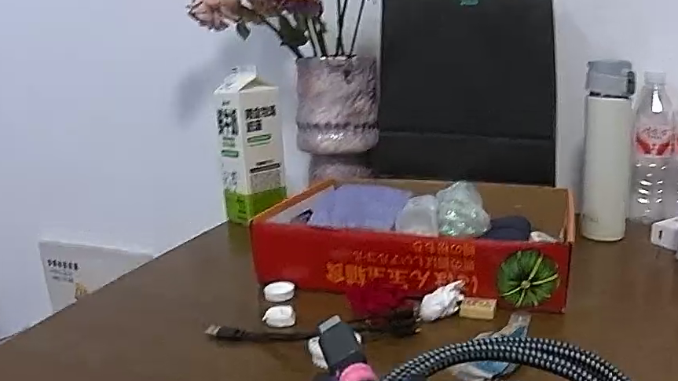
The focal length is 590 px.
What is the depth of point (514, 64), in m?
0.737
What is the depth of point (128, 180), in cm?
119.5
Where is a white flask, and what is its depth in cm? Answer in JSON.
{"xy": [606, 154], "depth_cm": 69.4}
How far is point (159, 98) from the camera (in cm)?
110.0
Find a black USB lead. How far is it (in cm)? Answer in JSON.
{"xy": [249, 334], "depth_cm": 51.1}
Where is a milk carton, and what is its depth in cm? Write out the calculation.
Pixel: (249, 154)
Edge pixels: (218, 149), (282, 144)
Apparent size = √((282 - 218)² + (149 - 144)²) = 64 px
Real size ≈ 9.7 cm
Depth = focal length × real size / apparent size = 590 × 9.7 / 64 = 89.4 cm
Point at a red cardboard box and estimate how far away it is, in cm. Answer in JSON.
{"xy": [406, 268], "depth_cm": 56.3}
